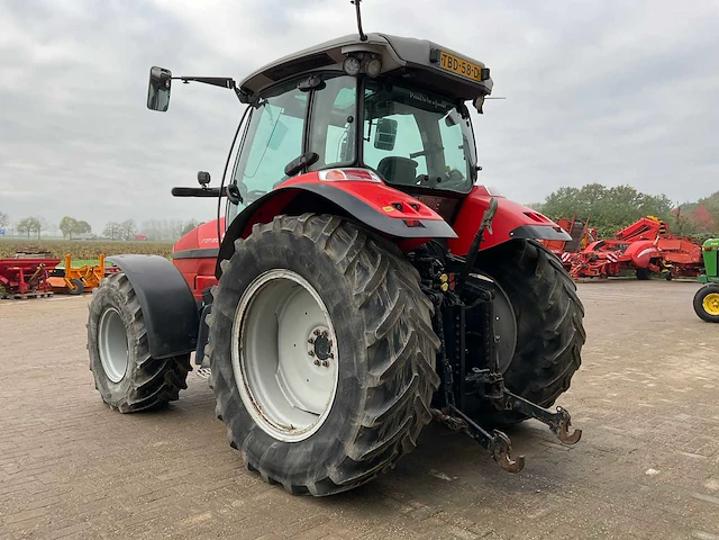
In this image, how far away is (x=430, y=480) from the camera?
10.3 ft

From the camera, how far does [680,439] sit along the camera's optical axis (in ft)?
12.8

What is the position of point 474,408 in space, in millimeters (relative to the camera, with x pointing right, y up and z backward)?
(712, -857, -3533)

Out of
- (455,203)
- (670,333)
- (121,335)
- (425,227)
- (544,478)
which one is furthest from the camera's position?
(670,333)

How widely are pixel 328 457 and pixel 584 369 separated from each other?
14.6 ft

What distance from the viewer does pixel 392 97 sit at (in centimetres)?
343

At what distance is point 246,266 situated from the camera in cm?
323

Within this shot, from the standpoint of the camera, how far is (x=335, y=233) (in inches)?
112

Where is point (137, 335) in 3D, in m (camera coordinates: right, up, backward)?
(-1.67, -0.49, -4.30)

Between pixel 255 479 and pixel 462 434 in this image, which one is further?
pixel 462 434

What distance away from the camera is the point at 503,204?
3.78 m

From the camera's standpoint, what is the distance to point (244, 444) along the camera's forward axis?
10.5ft

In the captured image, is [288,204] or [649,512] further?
[288,204]

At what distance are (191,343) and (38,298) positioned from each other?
45.0ft

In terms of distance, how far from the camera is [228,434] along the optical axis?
3332 millimetres

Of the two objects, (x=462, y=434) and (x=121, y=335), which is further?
(x=121, y=335)

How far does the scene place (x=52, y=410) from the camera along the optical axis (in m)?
4.60

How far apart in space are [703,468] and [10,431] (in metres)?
4.51

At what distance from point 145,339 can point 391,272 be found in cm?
240

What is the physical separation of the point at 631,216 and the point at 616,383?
3745 cm

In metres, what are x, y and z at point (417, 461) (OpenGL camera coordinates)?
(0.35, -1.15, -3.43)

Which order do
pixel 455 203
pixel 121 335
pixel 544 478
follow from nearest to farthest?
pixel 544 478, pixel 455 203, pixel 121 335

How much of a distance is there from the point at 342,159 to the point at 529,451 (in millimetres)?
2177
